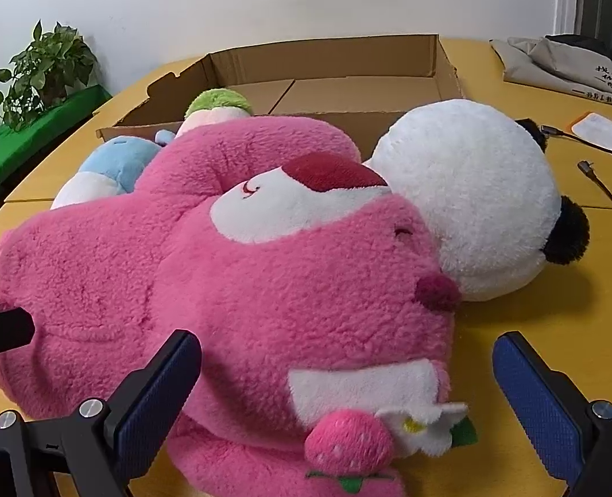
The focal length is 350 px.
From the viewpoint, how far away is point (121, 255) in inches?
5.98

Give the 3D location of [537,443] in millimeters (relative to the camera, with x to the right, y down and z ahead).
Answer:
(59, 54, 68)

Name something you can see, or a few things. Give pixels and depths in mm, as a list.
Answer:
- beige cloth bag [565, 64]: 495 mm
- box [329, 58]: 573 mm

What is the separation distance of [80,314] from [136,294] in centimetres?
3.3

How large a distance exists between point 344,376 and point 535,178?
161 mm

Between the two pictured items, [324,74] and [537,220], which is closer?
[537,220]

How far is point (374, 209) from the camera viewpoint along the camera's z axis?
13.2 cm

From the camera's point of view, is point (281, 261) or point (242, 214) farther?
point (242, 214)

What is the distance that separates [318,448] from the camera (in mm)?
92

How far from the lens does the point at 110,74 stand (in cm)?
110.8

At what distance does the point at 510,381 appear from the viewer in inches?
3.48

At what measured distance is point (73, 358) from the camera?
13.4 cm

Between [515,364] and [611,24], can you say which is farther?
[611,24]

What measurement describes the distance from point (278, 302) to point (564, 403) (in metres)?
0.090

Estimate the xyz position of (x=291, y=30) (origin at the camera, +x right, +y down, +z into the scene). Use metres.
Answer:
(-0.059, -0.648, 0.908)

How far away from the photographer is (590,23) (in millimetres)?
597

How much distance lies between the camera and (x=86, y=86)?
1.121 m

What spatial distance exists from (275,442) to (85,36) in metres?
1.521
